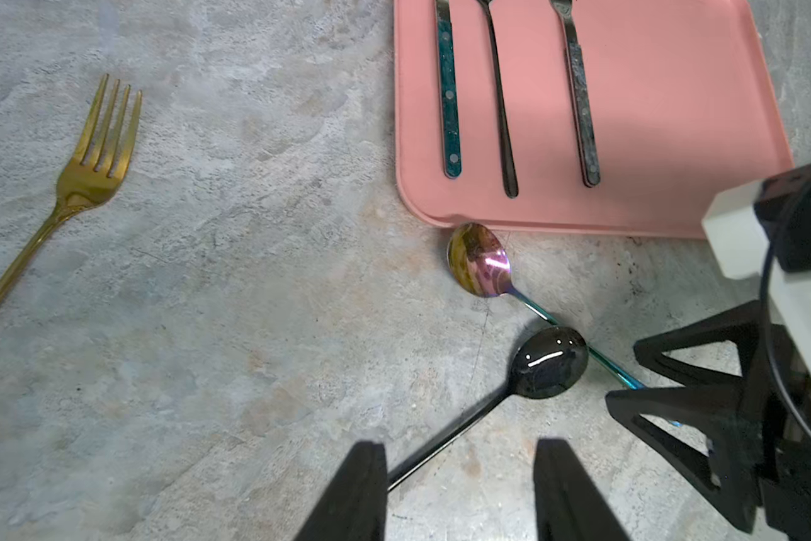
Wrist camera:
How far do I shift left or right to line up with the pink tray @ column 688, row 125? Measure in centimetres. Reply in plain English.
Answer:
Something like 20.6 centimeters to the right.
In the tool frame, what's the up-or-down component of the offset to the gold fork @ column 96, row 170 from the tool axis? Measure in centimetres. Reply in plain English.
Answer:
Roughly 0.6 centimeters up.
Does reaching the gold fork @ column 96, row 170 mean moving the hand left or right? Reply in plain English.
Answer:
Left, I think.
from the fingertips, is the iridescent spoon @ column 478, row 259 under 7.9 centimeters away
Answer:
No
How far in the gripper's pointing direction does the pink tray @ column 688, row 125 lie beyond the fingertips? Measure in centimetres. Reply in plain English.
Answer:
31.4 centimeters.
